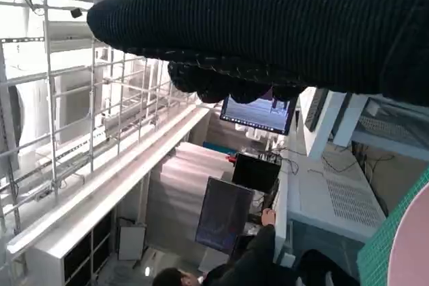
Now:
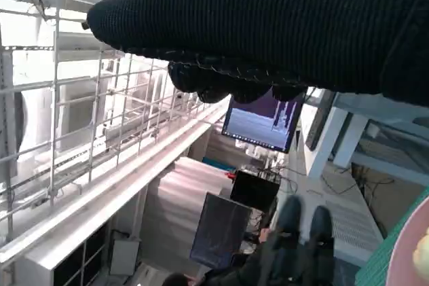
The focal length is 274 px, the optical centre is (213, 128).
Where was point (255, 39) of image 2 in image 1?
on the gripper
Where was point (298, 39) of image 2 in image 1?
on the gripper
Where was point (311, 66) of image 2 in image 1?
on the gripper
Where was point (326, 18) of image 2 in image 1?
on the gripper
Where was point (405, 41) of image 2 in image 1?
on the gripper
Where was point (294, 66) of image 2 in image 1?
on the gripper
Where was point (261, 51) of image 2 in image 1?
on the gripper
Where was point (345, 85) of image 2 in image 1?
on the gripper
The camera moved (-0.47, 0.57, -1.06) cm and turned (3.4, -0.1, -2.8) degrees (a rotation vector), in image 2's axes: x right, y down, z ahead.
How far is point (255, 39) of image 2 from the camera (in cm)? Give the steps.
Match in image 1: it moves with the camera, so can't triangulate
Estimated depth ≈ 6.5 cm
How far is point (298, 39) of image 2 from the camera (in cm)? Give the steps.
Match in image 1: it moves with the camera, so can't triangulate
Estimated depth ≈ 6.1 cm
